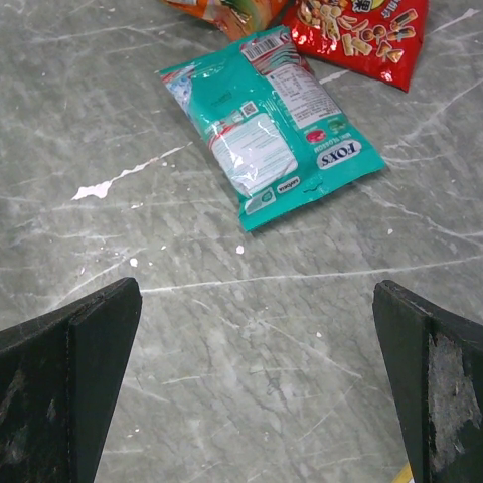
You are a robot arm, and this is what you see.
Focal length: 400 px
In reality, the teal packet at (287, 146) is 117 mm wide.
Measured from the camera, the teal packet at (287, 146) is 338 mm away.
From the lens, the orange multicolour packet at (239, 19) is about 377 mm away.
